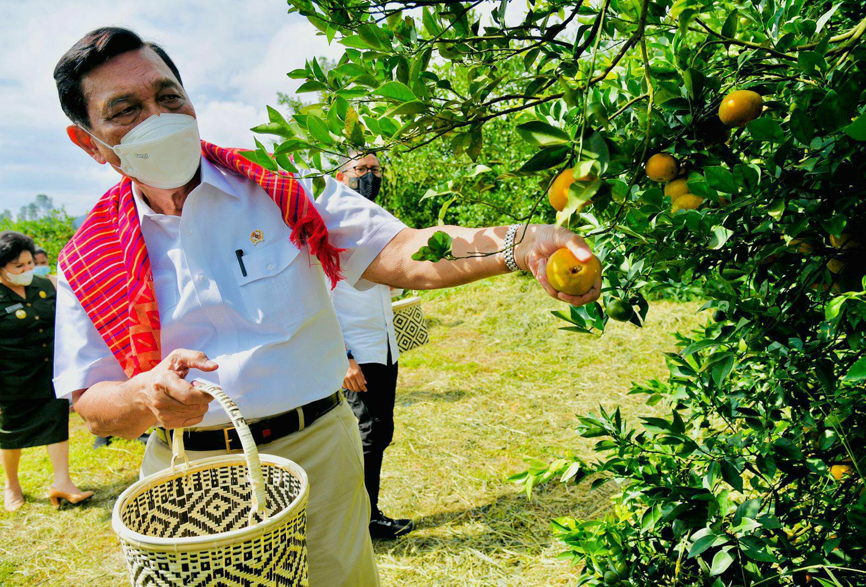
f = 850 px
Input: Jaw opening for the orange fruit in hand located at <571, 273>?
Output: 8 cm
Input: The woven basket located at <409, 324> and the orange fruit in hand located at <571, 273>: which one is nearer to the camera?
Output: The orange fruit in hand
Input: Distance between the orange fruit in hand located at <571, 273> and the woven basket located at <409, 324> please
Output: 258 cm
